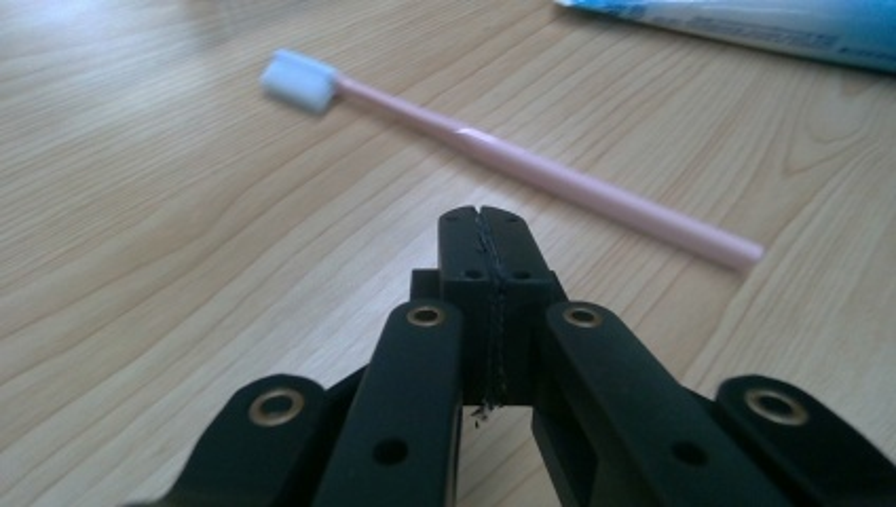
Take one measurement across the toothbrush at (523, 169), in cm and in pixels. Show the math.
Actual size ≈ 19.6 cm
Edges: (268, 68), (754, 262)
Size in the image = √((754 − 268)² + (262 − 68)²) = 523 px
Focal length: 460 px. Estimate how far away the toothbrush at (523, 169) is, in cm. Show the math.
Distance from the camera = focal length × actual size / size in the image = 460 × 19.6 / 523 = 17.2 cm
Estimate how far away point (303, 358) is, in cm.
13.0
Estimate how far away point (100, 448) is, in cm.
11.4
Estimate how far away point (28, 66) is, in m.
0.168
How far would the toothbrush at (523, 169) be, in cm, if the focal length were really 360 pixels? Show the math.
Distance from the camera = focal length × actual size / size in the image = 360 × 19.6 / 523 = 13.5 cm
